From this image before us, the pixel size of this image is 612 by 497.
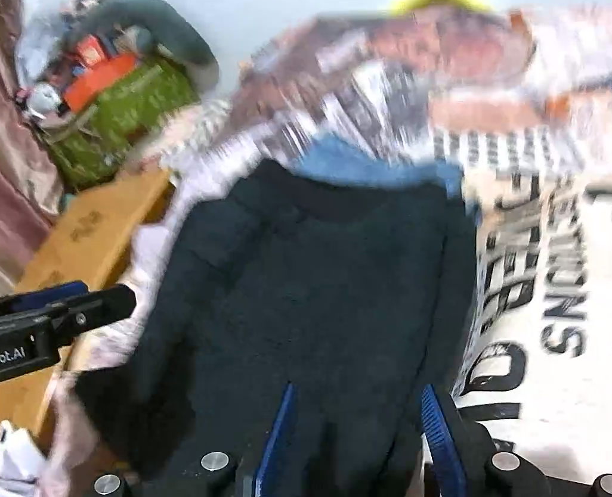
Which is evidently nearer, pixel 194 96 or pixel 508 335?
pixel 508 335

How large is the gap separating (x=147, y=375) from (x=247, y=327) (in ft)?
0.274

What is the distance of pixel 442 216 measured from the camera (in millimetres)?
243

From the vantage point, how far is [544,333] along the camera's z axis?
152 millimetres

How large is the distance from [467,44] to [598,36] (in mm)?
174

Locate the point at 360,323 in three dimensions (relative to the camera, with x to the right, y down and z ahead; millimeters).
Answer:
(32, 44, 210)

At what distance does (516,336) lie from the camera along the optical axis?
0.159 m

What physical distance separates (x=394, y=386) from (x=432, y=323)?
0.144ft

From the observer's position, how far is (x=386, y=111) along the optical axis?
15.66 inches

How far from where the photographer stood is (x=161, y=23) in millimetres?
1139

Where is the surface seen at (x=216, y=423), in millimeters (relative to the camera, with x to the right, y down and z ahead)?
(-58, 105, 204)

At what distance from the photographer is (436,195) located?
25.7 centimetres

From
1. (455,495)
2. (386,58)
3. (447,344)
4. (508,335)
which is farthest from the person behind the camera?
(386,58)

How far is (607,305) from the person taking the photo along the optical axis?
143 mm

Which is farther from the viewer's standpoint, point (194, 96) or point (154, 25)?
point (194, 96)

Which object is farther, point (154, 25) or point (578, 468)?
point (154, 25)

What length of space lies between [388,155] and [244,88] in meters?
0.295

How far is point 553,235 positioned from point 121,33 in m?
1.517

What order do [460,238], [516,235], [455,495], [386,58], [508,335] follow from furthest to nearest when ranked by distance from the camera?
[386,58], [460,238], [516,235], [508,335], [455,495]

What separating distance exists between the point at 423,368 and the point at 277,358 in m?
0.089

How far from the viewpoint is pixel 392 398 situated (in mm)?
169

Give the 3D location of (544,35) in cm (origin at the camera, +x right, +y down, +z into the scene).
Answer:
(28.1, -28.7, 33.8)

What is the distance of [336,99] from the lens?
1.406ft
